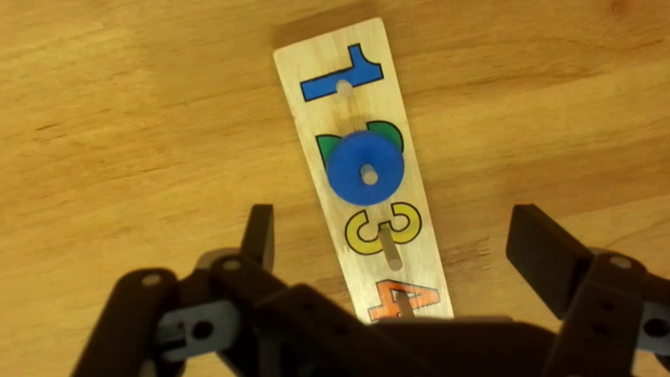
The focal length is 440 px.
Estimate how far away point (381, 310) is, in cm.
23.7
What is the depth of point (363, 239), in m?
0.227
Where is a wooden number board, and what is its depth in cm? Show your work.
Pixel: (336, 65)
Endpoints: (317, 193), (418, 166)
Apparent size = √((418 - 317)² + (193 - 166)²) = 105 px
Actual size ≈ 5.2 cm
Depth = focal length × actual size / apparent size = 440 × 5.2 / 105 = 21.8 cm
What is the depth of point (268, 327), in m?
0.090
